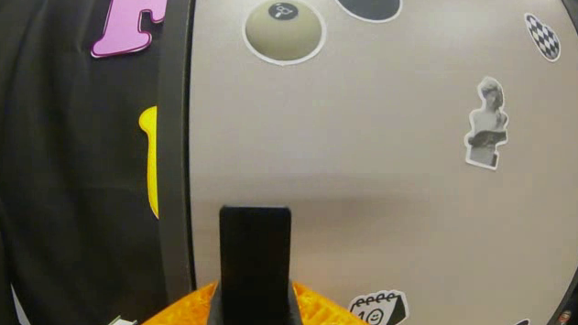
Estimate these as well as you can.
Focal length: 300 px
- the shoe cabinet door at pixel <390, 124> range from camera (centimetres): 14.8
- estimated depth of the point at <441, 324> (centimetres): 15.8
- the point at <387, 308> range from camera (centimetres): 15.4
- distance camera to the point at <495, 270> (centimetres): 15.9
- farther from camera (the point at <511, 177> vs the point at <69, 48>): point at <69, 48>
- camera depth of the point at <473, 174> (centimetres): 15.3
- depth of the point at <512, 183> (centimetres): 15.6
